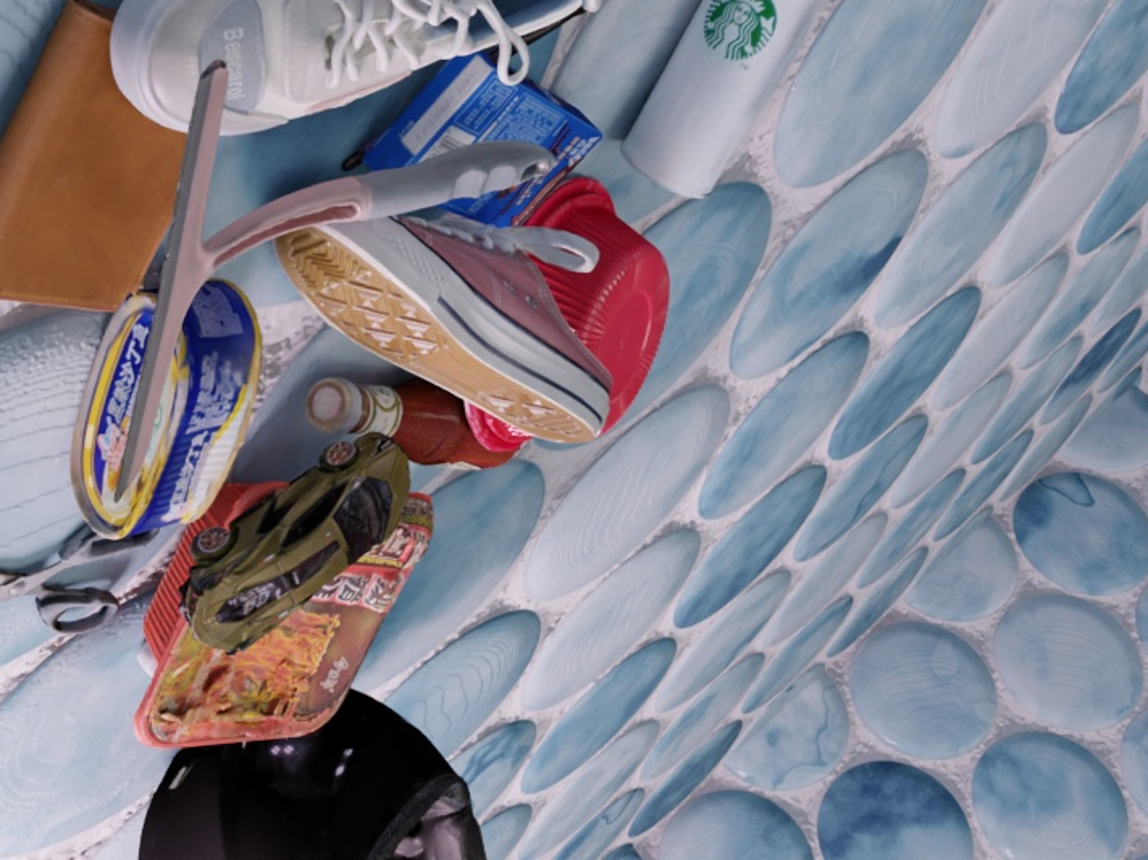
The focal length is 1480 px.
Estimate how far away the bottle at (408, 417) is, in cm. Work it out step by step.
Edges: (312, 385), (514, 454)
Actual size parallel to the image plane ≈ 13.8 cm
Size in pixels = √((514 − 312)² + (454 − 385)²) = 213 px
Depth = focal length × actual size ÷ size in pixels = 1480 × 13.8 ÷ 213 = 95.9 cm
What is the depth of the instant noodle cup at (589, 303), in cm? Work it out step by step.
Edges: (593, 179), (501, 453)
Actual size parallel to the image plane ≈ 18.9 cm
Size in pixels = √((593 − 501)² + (453 − 179)²) = 289 px
Depth = focal length × actual size ÷ size in pixels = 1480 × 18.9 ÷ 289 = 96.8 cm
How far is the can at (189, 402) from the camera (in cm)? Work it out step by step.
Edges: (210, 280), (136, 535)
Actual size parallel to the image plane ≈ 13.4 cm
Size in pixels = √((210 − 136)² + (535 − 280)²) = 266 px
Depth = focal length × actual size ÷ size in pixels = 1480 × 13.4 ÷ 266 = 74.6 cm
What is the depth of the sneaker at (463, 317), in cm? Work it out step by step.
Edges: (277, 240), (609, 417)
Actual size parallel to the image plane ≈ 20.9 cm
Size in pixels = √((609 − 277)² + (417 − 240)²) = 376 px
Depth = focal length × actual size ÷ size in pixels = 1480 × 20.9 ÷ 376 = 82.3 cm
